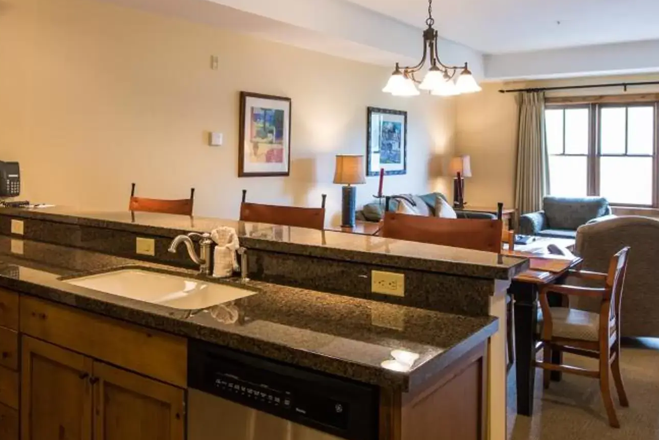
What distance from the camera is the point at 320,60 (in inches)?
251

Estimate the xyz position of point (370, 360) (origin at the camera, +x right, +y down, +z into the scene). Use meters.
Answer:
(0.09, 0.32, 1.61)

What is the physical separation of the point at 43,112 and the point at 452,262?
283cm

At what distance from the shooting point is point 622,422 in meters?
3.66

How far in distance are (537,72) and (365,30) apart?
10.2 ft

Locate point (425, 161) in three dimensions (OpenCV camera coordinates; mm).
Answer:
(1193, -796, 8611)

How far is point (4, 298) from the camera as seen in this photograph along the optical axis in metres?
2.47

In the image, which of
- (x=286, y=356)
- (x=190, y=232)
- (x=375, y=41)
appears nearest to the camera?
(x=286, y=356)

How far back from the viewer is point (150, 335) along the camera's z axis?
6.52 ft

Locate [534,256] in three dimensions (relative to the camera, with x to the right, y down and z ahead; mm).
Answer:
(1271, 205, 4395)

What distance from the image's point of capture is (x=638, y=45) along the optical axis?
7511mm

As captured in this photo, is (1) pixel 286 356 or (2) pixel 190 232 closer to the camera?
(1) pixel 286 356

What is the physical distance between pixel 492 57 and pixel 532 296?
220 inches

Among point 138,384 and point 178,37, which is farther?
point 178,37

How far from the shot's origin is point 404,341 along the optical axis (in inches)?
70.1

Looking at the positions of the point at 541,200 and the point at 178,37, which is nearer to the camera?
the point at 178,37

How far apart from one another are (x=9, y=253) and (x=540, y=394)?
2981 millimetres

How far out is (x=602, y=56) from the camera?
7.67m

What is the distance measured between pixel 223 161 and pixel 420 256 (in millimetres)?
3376

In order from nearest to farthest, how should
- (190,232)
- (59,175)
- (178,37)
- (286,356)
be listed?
1. (286,356)
2. (190,232)
3. (59,175)
4. (178,37)

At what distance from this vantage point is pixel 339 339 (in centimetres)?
178

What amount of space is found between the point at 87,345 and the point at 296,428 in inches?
33.6

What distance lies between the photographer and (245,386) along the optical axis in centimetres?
178
